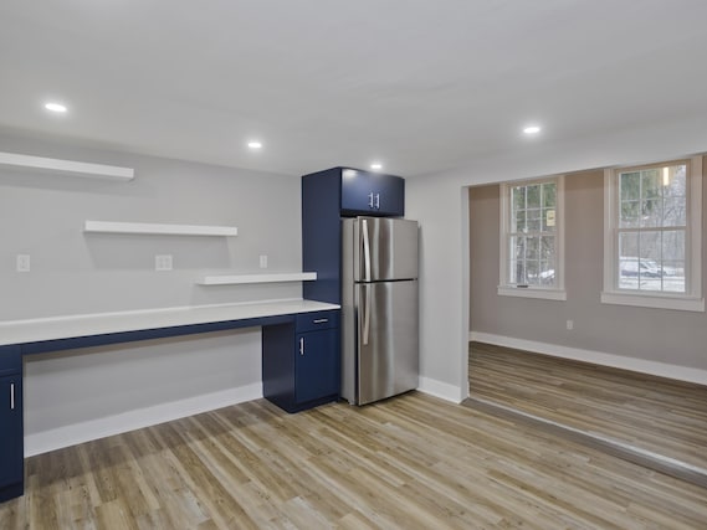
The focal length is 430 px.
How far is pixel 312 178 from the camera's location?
424 centimetres

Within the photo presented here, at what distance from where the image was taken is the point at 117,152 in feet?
10.9

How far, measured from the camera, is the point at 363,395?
12.7 ft

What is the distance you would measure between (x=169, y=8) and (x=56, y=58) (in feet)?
2.35

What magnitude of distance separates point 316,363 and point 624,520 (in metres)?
2.40

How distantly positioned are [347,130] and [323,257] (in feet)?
5.18

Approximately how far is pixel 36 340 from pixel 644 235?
5.57 metres

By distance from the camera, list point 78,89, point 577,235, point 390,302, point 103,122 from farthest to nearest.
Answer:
point 577,235 → point 390,302 → point 103,122 → point 78,89

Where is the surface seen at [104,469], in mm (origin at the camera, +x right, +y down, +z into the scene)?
(-1588, 1311, 2780)

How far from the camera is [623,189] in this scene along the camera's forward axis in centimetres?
491

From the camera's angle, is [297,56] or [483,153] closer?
[297,56]

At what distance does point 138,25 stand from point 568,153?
2822 mm

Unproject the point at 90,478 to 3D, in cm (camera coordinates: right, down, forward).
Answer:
(-162, 132, 268)

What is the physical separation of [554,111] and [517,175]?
105 centimetres

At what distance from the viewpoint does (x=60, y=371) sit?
3.08 m

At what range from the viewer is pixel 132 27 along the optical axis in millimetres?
1543

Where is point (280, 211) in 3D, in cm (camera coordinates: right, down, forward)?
(-72, -52, 425)

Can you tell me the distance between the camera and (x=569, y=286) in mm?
5305

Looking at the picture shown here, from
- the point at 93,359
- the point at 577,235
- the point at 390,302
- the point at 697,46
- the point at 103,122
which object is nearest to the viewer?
the point at 697,46

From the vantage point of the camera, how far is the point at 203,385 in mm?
3775

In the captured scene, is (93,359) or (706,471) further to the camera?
(93,359)

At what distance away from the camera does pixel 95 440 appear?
126 inches

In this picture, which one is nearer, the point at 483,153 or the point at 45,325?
the point at 45,325
